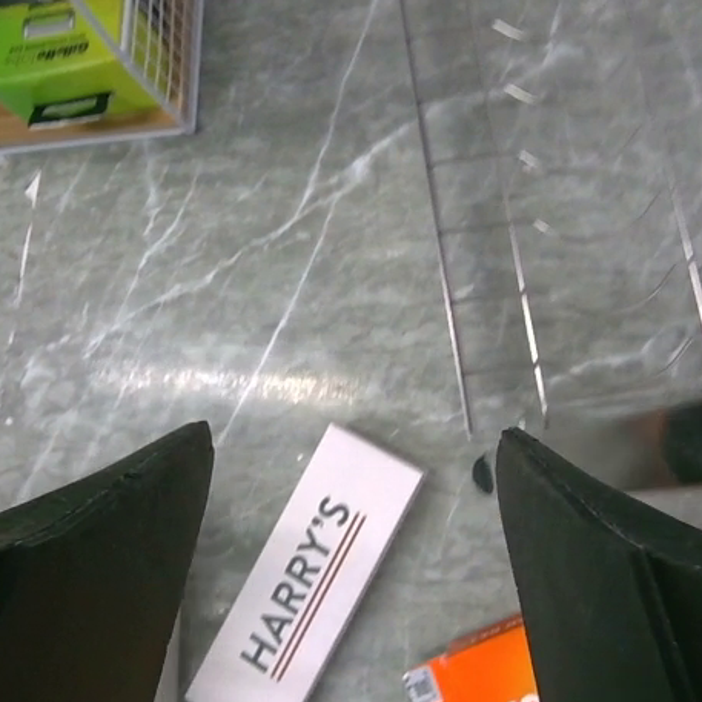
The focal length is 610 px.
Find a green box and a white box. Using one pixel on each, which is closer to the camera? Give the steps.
Green box: pixel (46, 65), depth ≈ 35.1 cm
White box: pixel (295, 602), depth ≈ 31.2 cm
Depths: 31.2 < 35.1
Closer to the camera: white box
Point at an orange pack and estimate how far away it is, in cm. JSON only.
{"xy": [473, 690], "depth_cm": 30.0}
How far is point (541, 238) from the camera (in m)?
0.350
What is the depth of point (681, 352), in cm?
32.7
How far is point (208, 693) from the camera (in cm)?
31.3
